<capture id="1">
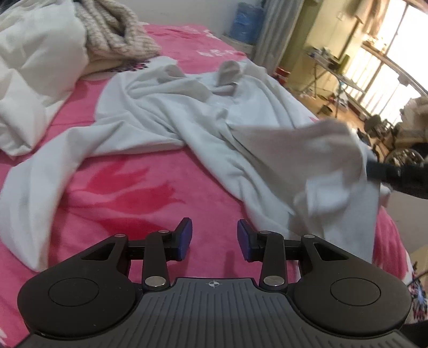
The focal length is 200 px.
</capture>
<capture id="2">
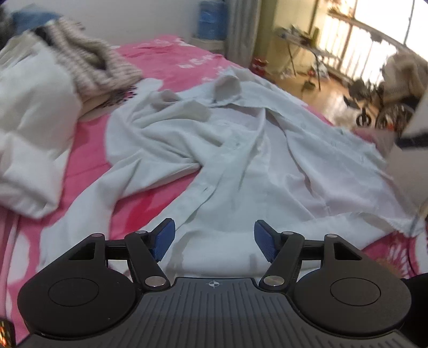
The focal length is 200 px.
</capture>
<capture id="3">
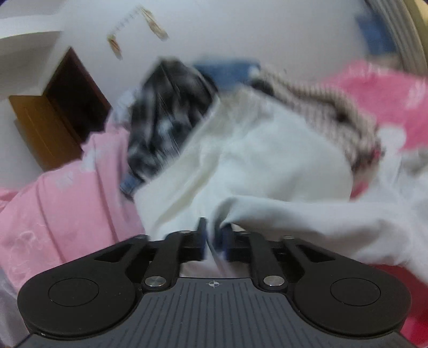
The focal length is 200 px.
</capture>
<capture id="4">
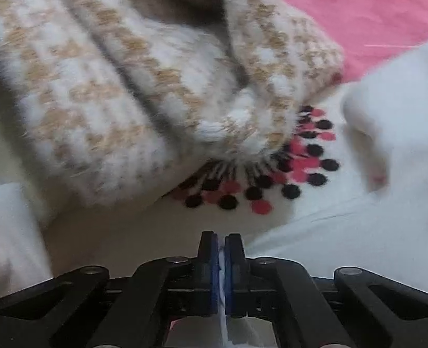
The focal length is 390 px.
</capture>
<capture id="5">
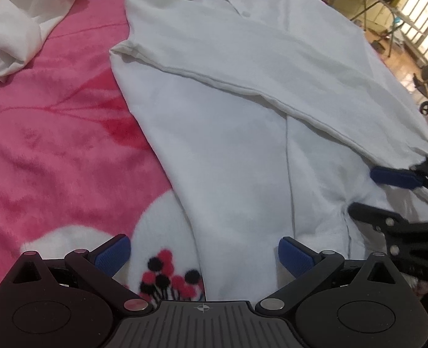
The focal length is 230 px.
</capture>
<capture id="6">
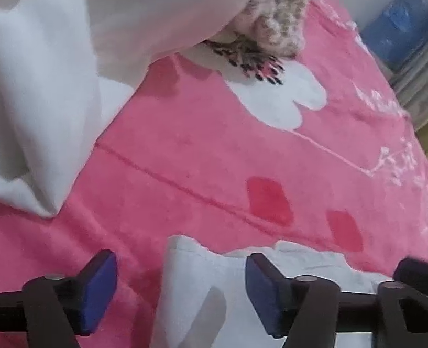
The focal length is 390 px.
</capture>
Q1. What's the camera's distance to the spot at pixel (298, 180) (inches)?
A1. Maybe 12.6 in.

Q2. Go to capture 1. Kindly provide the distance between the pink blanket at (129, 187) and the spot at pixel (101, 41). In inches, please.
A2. Just about 10.6 in.

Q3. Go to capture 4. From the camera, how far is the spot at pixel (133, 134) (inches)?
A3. Looks like 4.4 in.

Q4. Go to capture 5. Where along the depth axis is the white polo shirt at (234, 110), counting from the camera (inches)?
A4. Roughly 7.0 in.

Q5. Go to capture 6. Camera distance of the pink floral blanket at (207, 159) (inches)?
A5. It's roughly 10.4 in from the lens.

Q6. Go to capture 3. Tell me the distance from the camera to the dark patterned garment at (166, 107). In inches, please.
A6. Approximately 10.3 in.

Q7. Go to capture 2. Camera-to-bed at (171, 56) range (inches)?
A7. 20.8 in, roughly.

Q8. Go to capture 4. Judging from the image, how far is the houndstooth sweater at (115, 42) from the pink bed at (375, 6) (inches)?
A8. About 14.6 in.

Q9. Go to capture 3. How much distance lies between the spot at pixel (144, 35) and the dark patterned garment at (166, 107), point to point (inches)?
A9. It comes to 57.3 in.

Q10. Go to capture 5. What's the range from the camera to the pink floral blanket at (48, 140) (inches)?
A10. About 5.8 in from the camera.

